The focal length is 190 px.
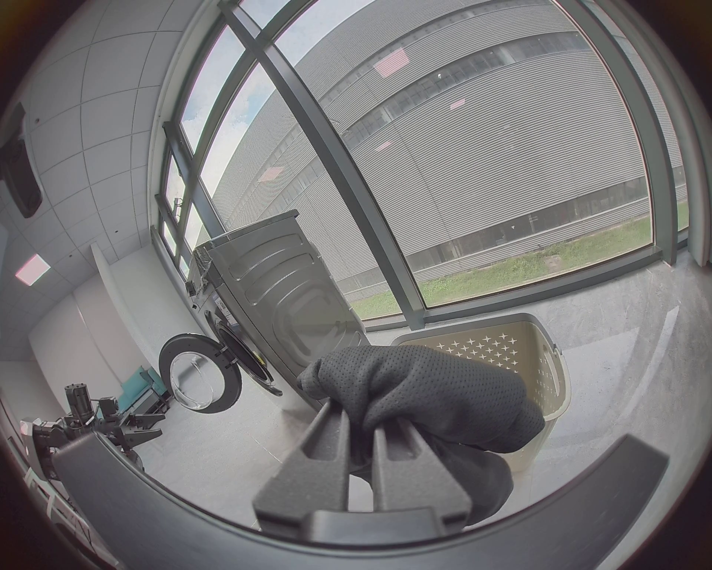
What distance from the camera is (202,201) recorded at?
61.28 inches

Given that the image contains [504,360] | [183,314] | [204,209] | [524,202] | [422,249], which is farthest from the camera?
[183,314]

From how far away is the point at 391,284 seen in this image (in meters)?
0.96

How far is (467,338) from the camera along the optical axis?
0.42m

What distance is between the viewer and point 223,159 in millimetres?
1244

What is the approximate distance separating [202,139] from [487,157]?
2.20 m

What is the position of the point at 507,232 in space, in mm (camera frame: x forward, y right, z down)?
(727, 698, -237)

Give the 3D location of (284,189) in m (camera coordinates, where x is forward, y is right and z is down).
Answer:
(1.144, -0.469, -0.621)

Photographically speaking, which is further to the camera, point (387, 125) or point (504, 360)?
point (387, 125)

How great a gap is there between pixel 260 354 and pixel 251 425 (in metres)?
0.88

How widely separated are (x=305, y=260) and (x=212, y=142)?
1.66m

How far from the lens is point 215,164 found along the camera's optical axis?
51.94 inches

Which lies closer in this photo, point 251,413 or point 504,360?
point 504,360

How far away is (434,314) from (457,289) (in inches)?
7.35

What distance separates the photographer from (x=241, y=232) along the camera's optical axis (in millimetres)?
521

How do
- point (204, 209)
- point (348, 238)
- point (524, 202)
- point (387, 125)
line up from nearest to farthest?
point (524, 202), point (387, 125), point (348, 238), point (204, 209)

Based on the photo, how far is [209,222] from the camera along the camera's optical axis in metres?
1.59

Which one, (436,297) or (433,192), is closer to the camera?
(433,192)

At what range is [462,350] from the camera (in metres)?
0.45

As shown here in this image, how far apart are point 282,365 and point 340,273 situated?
33.08 inches

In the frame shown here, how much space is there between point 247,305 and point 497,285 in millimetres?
1102

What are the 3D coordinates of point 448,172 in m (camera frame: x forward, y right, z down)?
(0.730, 0.408, -0.495)

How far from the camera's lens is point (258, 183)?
3.972 ft
